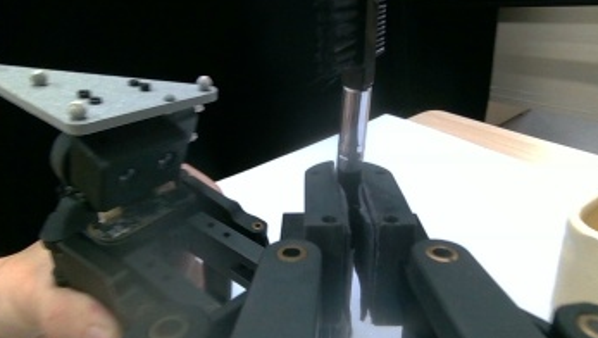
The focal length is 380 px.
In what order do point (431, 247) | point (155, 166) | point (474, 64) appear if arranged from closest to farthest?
point (431, 247), point (155, 166), point (474, 64)

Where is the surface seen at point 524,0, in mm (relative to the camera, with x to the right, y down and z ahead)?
(622, -463, 1001)

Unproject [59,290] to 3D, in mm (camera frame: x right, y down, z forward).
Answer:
(-101, 51, 161)

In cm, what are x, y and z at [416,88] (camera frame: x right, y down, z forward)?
(42.0, -28.7, 132.3)

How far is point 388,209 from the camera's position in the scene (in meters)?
0.082

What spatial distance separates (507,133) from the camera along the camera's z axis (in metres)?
0.522

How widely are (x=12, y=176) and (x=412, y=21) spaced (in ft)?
4.065

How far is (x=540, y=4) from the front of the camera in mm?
974

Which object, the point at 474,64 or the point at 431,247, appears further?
the point at 474,64

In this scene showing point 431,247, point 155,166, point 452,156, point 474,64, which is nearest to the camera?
point 431,247

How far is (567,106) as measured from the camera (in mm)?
1358

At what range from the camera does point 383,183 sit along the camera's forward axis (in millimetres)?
94

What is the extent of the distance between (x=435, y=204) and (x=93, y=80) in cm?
32.7

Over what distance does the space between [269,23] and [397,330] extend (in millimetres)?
954

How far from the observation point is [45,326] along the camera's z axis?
0.518 feet

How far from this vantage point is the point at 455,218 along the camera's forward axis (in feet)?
1.167

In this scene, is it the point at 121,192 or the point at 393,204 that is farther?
the point at 121,192

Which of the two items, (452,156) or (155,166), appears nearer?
(155,166)

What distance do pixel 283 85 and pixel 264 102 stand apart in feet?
0.253

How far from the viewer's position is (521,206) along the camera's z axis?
0.352 meters

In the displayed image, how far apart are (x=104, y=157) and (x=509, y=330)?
0.455 feet

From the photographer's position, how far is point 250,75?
1060 mm

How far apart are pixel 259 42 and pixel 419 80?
0.594 metres
